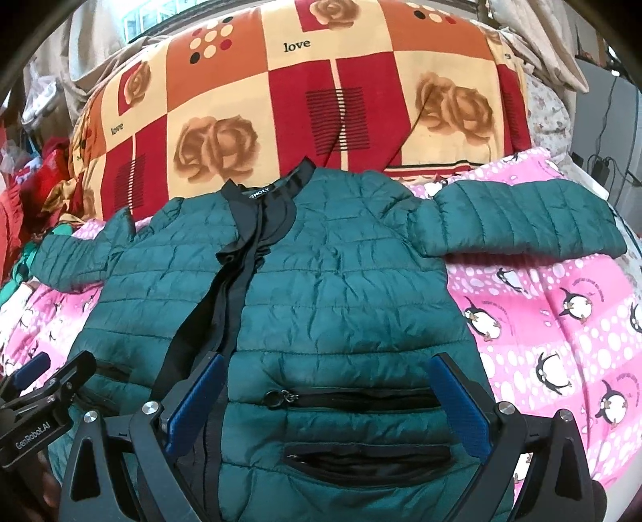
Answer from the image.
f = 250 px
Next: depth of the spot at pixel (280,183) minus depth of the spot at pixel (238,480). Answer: 11.1 inches
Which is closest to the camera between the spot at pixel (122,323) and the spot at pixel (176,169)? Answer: the spot at pixel (122,323)
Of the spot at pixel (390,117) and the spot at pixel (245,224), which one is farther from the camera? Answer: the spot at pixel (390,117)
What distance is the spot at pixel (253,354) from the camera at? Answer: 7.3 inches
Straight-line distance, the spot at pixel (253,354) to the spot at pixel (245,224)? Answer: 7.8 inches
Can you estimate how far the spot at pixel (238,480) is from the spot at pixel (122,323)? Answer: 8.5 inches
